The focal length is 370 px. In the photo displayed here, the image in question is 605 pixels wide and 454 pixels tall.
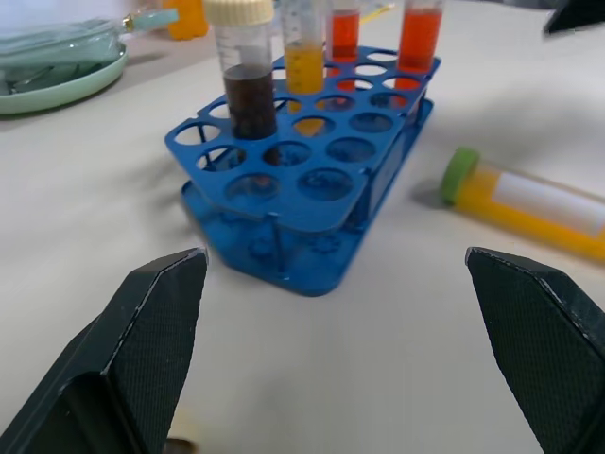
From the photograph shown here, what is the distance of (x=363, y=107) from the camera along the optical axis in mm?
253

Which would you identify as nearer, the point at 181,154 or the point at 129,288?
the point at 129,288

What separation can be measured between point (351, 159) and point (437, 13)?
14.6 centimetres

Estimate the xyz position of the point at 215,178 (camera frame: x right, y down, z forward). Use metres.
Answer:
(-0.047, -0.027, 0.202)

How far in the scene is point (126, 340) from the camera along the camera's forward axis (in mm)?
60

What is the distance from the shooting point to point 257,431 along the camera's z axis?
144mm

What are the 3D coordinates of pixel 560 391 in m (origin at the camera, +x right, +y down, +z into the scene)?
(0.045, 0.029, 0.065)

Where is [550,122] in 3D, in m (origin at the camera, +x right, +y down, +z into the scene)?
(0.211, -0.089, 0.315)

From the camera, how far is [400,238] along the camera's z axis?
222 millimetres

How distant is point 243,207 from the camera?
18.2 centimetres

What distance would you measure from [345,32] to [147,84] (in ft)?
0.826

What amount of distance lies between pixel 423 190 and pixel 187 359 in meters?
0.210

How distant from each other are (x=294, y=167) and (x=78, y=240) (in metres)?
0.146

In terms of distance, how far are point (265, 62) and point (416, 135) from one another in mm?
154

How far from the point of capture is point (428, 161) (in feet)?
0.924

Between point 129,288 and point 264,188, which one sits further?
point 264,188

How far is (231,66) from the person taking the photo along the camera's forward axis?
0.201 m

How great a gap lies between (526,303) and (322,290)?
0.124 m

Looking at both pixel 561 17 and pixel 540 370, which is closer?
pixel 540 370

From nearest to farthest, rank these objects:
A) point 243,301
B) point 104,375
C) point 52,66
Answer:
point 104,375
point 243,301
point 52,66

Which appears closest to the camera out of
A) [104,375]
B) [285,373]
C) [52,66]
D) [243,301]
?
[104,375]

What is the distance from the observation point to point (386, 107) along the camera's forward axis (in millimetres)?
266

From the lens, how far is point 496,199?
0.714ft
